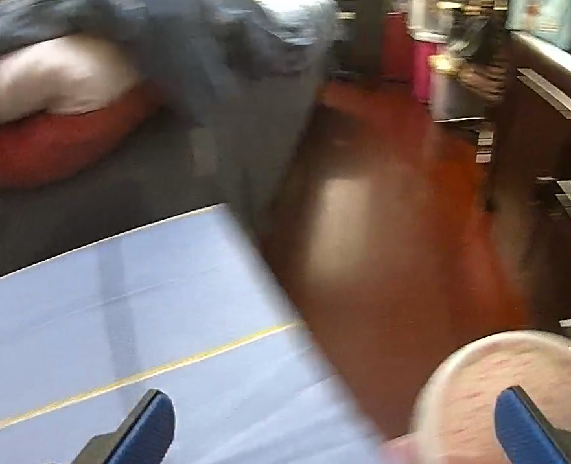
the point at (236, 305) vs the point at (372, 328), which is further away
point at (372, 328)
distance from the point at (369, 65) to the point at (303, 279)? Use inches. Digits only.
75.2
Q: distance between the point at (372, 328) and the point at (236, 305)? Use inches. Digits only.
27.1
